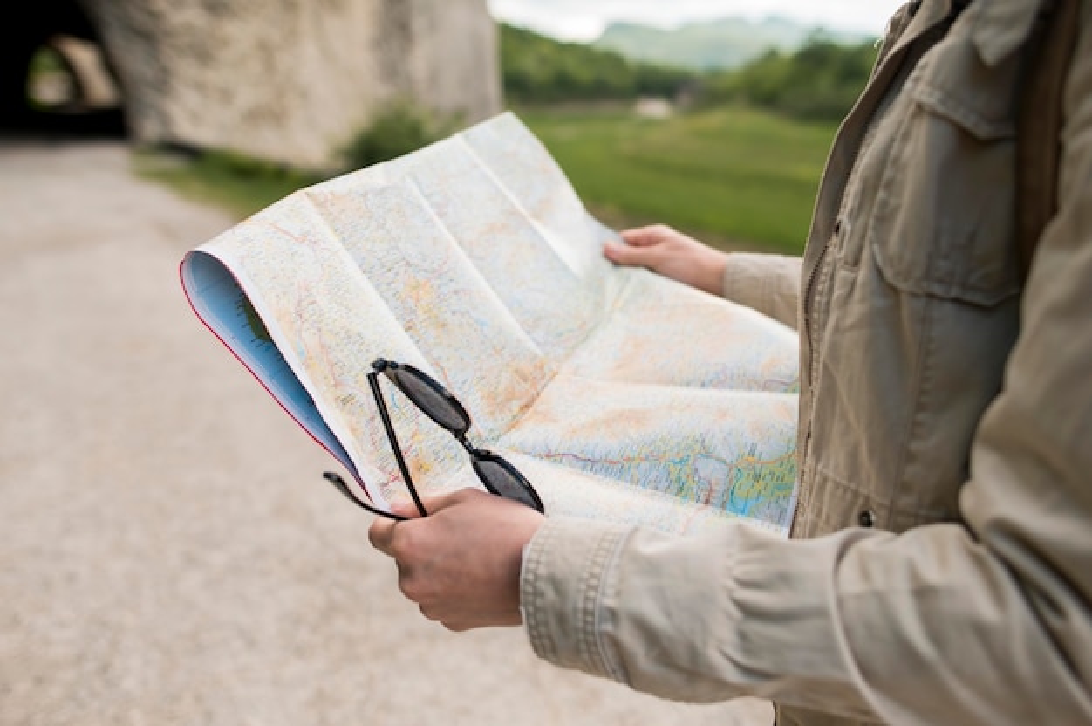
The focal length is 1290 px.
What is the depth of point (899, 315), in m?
0.69
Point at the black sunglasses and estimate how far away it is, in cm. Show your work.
Location: (445, 419)
Edges: (368, 384), (545, 510)
Size in pixels = sqrt((545 - 368)^2 + (510 - 384)^2) = 217 px
Actual size: about 13.4 cm
Depth = focal length * actual size / size in pixels = 1290 * 13.4 / 217 = 79.7 cm
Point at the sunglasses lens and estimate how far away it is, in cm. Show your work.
Location: (431, 400)
Edges: (393, 370), (466, 428)
Size in pixels = sqrt((466 - 393)^2 + (428 - 370)^2) = 93 px
Actual size: about 5.8 cm
Depth = focal length * actual size / size in pixels = 1290 * 5.8 / 93 = 80.5 cm
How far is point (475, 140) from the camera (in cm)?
103.1
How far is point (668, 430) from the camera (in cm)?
88.2
